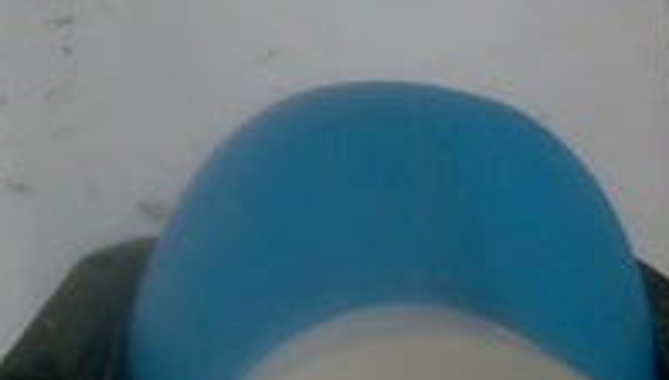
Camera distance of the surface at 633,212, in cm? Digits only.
23.5
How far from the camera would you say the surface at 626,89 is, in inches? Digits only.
9.2
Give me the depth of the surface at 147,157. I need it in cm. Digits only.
22.7
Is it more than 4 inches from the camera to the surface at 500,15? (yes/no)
Yes.
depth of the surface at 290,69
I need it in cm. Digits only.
22.9
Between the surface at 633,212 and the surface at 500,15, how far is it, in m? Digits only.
0.073
